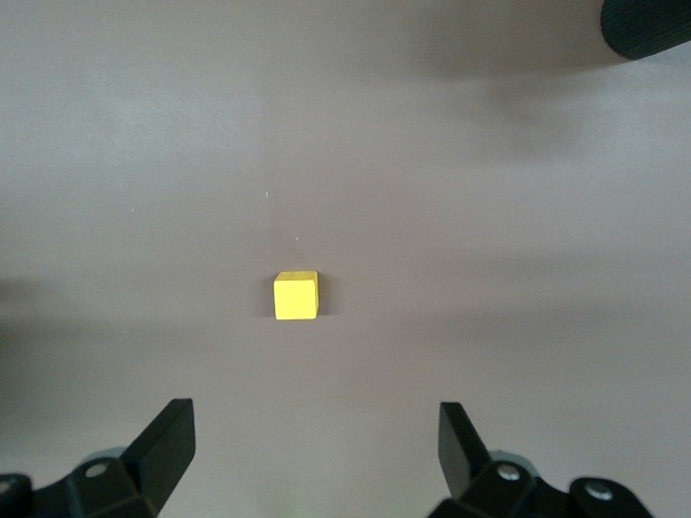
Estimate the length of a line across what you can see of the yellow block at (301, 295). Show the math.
True size ≈ 5.2 cm
Edge pixels: (274, 295), (317, 295)
Apparent size = 317 − 274 = 43 px
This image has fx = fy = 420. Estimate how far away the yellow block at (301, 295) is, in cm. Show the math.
Depth = focal length × true size ÷ apparent size = 420 × 5.2 ÷ 43 = 50.8 cm
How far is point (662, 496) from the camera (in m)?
0.620
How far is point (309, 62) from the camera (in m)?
0.494
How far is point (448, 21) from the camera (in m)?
0.484
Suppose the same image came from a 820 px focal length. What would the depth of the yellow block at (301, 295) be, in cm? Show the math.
Depth = focal length × true size ÷ apparent size = 820 × 5.2 ÷ 43 = 99.2 cm
